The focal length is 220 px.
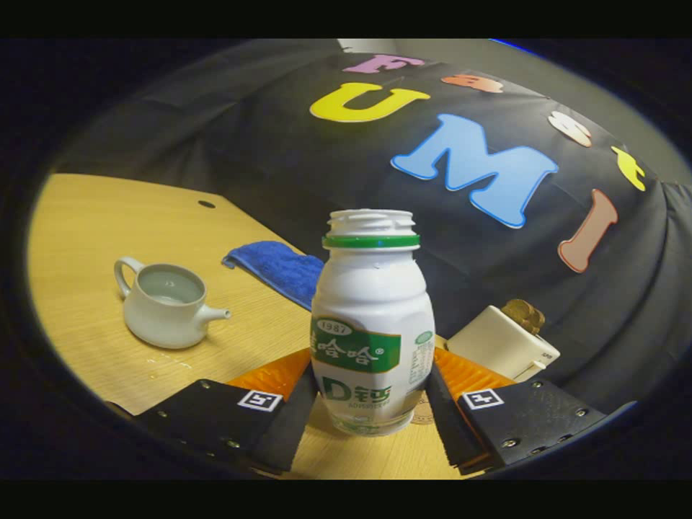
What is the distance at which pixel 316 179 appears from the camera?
521 millimetres

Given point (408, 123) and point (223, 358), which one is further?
point (408, 123)

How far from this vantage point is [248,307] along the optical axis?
255 millimetres

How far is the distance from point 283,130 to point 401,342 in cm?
73.6

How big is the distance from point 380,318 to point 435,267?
0.42 m

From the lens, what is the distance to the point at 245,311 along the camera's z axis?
0.800 feet

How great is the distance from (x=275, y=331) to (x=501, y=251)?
0.49 meters

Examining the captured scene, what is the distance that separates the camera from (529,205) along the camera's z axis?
365mm

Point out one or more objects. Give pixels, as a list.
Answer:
- open teapot [164, 303]

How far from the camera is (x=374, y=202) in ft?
1.58

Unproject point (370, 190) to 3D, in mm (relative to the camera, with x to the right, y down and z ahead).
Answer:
(56, -182, 482)

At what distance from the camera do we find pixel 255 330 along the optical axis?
0.22 meters

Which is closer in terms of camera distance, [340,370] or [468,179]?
[340,370]

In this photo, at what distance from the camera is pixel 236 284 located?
28.6cm

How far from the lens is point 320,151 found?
1.686 ft

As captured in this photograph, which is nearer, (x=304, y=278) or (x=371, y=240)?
(x=371, y=240)

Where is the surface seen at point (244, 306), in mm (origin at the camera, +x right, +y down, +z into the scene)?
(-132, 66, 251)

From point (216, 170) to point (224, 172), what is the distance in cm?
3.6
